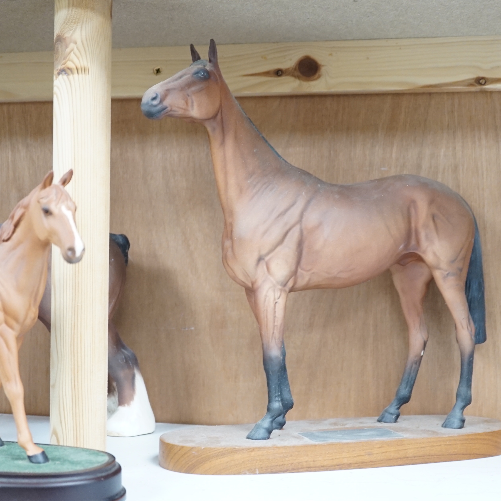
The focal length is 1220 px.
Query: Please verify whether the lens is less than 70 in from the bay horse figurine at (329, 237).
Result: yes
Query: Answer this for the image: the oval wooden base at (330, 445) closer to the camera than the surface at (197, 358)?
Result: yes
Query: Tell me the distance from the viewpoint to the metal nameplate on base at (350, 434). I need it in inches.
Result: Its depth is about 38.9 in.
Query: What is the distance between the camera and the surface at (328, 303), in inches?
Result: Maybe 43.5 in.
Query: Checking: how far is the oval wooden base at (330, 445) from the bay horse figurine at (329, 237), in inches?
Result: I get 6.7 in.
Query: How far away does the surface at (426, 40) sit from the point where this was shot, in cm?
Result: 106.4 cm.
